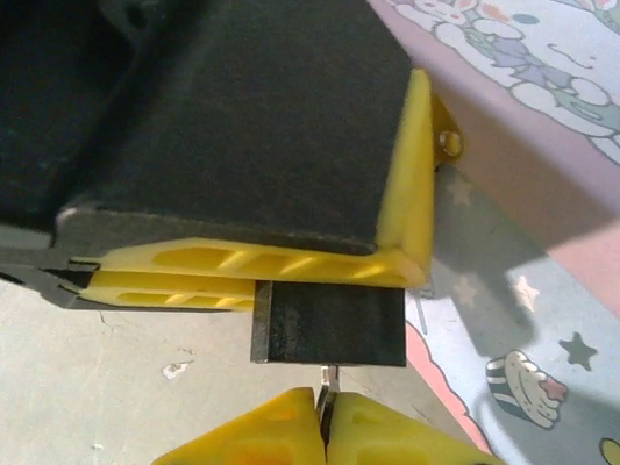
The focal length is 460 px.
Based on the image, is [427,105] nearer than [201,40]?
No

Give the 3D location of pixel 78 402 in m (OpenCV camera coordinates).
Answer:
(-0.084, 0.062, 0.166)

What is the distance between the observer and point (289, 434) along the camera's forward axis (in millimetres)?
72

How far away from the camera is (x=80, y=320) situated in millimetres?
184

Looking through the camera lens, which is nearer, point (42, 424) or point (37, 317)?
point (42, 424)

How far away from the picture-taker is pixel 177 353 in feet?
0.568

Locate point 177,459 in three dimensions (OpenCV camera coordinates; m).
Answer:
(-0.019, 0.033, 0.066)

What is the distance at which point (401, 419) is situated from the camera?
7.6 centimetres

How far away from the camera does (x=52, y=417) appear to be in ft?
0.536

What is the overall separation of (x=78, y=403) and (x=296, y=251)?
0.488 feet

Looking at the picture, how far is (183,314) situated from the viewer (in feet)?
0.604

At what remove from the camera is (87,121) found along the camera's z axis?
0.046 meters

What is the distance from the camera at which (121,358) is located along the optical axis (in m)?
0.174

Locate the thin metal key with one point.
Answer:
(325, 380)

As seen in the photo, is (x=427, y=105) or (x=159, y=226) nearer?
(x=159, y=226)

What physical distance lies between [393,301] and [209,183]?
4.8 centimetres

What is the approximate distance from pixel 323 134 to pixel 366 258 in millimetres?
18

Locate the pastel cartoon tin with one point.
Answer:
(557,71)

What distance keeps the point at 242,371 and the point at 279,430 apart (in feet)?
0.323
